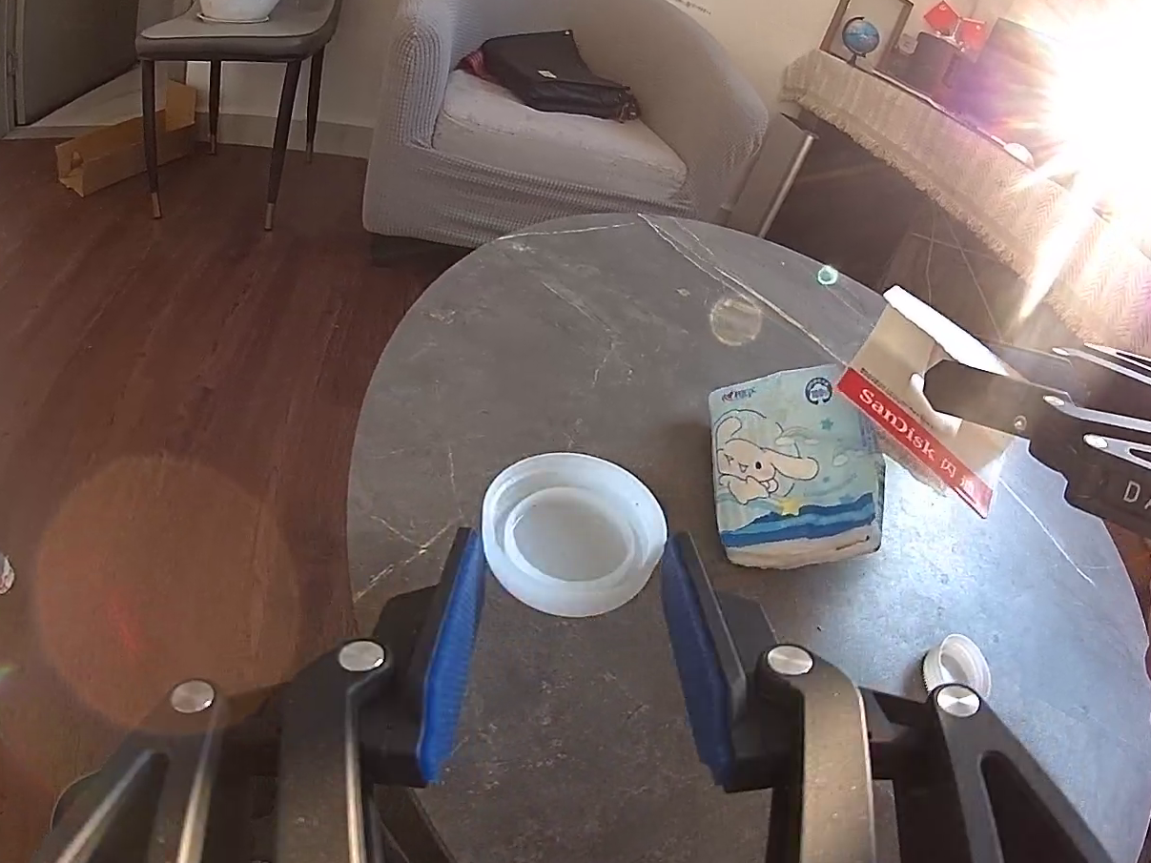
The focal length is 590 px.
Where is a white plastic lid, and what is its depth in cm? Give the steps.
Position in the image: (574, 534)
Edge pixels: (543, 612), (595, 458)
Apparent size = √((595 - 543)² + (612 - 458)²) = 163 px
Real size ≈ 3.6 cm
Distance = focal length · real size / apparent size = 590 · 3.6 / 163 = 13.0 cm
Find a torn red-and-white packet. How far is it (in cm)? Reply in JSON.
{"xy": [950, 452], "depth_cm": 17.8}
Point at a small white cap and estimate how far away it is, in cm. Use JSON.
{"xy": [955, 659], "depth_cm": 17.0}
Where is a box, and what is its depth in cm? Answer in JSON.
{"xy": [97, 160], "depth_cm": 101.8}
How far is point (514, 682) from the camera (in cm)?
13.4
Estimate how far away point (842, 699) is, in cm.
6.7
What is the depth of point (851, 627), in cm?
17.6
